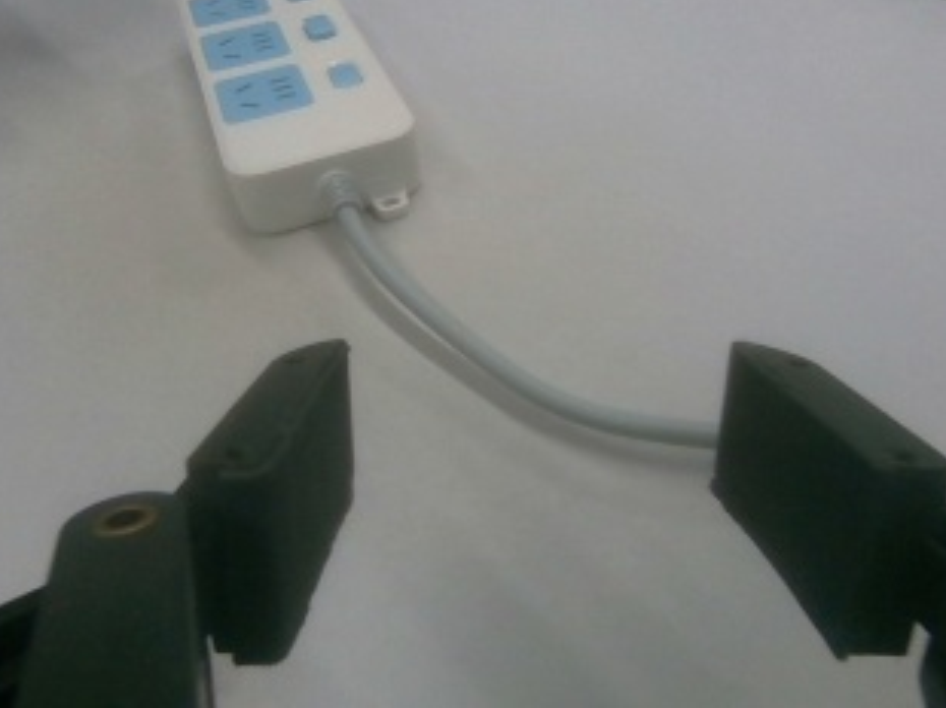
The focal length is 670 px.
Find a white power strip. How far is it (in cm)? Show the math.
Location: (309, 117)
Opposite edges: (215, 125), (385, 76)
Apparent size = sqrt((385 - 215)^2 + (125 - 76)^2) = 177 px
Physical size: about 6.8 cm
Distance from the camera = focal length * physical size / apparent size = 670 * 6.8 / 177 = 25.7 cm
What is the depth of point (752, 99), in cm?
29.7
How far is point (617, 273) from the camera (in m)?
0.233
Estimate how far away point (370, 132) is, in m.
0.239
